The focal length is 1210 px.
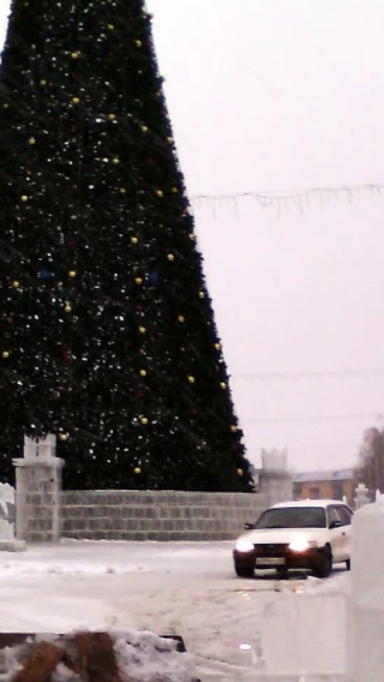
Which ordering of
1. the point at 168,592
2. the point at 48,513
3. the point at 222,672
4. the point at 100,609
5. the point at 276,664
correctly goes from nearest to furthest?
the point at 276,664
the point at 222,672
the point at 100,609
the point at 168,592
the point at 48,513

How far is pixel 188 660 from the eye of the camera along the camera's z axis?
4.39 meters

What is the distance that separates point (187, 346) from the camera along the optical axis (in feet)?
82.5

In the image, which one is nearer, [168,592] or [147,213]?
[168,592]

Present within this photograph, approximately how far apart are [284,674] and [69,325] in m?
20.0

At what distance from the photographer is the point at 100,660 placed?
4.23 meters

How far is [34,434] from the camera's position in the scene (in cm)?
2427

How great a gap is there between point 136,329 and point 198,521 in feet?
13.4

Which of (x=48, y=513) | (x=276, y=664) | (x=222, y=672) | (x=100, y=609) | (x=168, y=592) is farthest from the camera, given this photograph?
(x=48, y=513)

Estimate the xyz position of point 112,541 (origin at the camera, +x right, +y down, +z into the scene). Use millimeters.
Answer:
(-1543, 3891, 23213)

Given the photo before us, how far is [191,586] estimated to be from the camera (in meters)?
14.1

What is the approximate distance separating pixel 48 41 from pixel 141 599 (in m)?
16.4

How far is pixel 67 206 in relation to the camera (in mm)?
25192

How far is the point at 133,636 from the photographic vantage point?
14.5 feet

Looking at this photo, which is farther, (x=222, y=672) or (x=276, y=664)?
(x=222, y=672)

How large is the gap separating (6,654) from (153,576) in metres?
11.2

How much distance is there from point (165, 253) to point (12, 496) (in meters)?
6.32

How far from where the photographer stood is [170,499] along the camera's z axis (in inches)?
949

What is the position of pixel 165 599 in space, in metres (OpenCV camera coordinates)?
(-0.26, 2.67, 12.34)

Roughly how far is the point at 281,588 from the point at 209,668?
21.6 ft

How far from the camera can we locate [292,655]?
5.18 meters

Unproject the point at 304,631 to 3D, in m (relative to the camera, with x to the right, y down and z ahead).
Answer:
(0.49, 1.27, 5.22)
